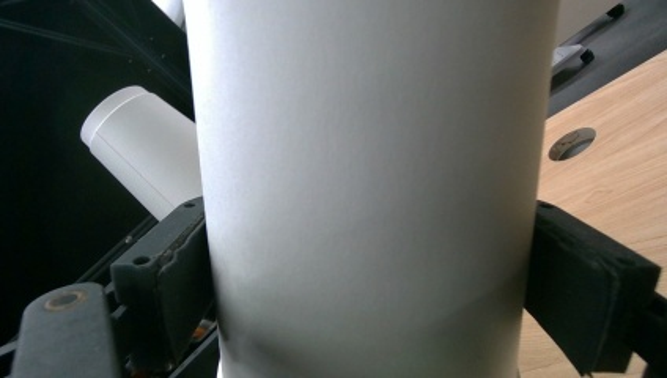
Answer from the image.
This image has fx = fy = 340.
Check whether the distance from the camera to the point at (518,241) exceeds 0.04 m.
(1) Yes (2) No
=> (1) Yes
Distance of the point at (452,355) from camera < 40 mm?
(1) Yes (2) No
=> (2) No
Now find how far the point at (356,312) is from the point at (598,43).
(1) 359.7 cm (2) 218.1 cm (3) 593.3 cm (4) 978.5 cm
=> (2) 218.1 cm
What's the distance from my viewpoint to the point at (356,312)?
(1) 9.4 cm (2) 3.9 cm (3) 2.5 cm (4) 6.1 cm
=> (4) 6.1 cm
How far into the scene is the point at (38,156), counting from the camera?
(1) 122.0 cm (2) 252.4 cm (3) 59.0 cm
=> (1) 122.0 cm
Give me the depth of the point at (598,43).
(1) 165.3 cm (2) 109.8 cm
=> (1) 165.3 cm
